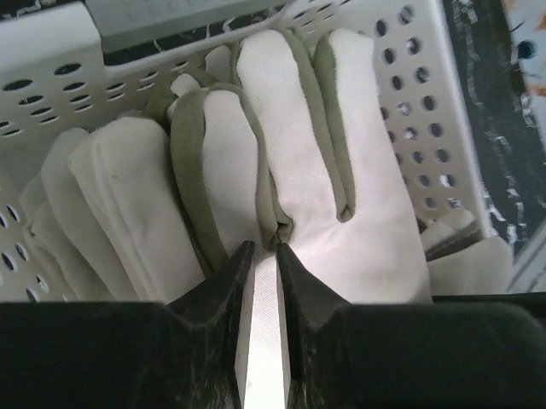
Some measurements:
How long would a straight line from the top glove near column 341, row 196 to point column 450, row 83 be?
7.9 centimeters.

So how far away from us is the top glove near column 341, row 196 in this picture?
15.2 centimeters.

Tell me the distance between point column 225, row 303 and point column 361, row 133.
10.6 centimeters.

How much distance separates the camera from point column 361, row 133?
15.1 centimeters.

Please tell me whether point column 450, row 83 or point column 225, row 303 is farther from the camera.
Point column 450, row 83.

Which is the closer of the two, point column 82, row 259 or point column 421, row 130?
Point column 82, row 259.

